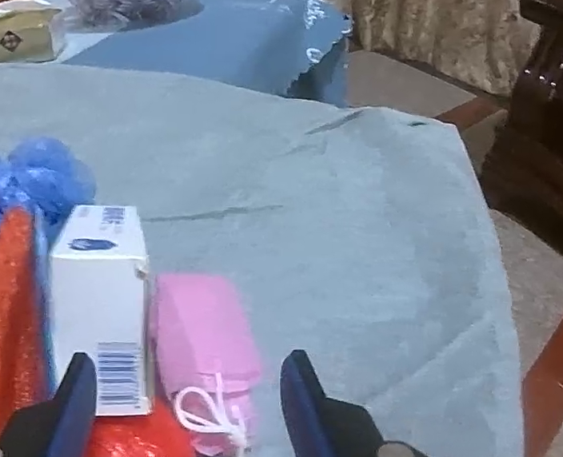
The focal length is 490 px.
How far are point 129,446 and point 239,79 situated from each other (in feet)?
1.54

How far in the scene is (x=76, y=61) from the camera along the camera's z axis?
1.788 feet

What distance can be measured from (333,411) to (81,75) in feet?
1.60

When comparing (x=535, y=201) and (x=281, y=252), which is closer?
(x=281, y=252)

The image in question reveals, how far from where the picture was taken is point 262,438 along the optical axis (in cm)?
19.6

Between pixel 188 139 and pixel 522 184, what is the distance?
103.2 cm

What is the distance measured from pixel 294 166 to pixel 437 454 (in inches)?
9.15

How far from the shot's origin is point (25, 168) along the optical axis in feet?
0.75

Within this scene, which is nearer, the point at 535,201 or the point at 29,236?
the point at 29,236

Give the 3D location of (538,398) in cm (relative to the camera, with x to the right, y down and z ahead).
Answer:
(49.4, 30.5, 79.2)

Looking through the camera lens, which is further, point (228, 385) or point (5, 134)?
point (5, 134)

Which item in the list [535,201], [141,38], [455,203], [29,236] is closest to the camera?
[29,236]

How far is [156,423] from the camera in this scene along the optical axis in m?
0.16

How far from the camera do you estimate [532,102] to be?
1053mm

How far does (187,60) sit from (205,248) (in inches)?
13.67

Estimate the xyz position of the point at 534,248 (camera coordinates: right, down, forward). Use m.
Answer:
(0.648, 0.047, 1.132)

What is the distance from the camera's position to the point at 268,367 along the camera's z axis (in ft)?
0.73

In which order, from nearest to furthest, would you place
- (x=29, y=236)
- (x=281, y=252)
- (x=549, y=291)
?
(x=29, y=236)
(x=281, y=252)
(x=549, y=291)

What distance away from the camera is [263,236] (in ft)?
0.98

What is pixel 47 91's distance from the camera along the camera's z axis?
449 millimetres

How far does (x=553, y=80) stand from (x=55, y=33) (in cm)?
106.7

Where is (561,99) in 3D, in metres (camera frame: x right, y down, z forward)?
(0.668, -0.294, 0.988)

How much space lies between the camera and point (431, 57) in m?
2.06
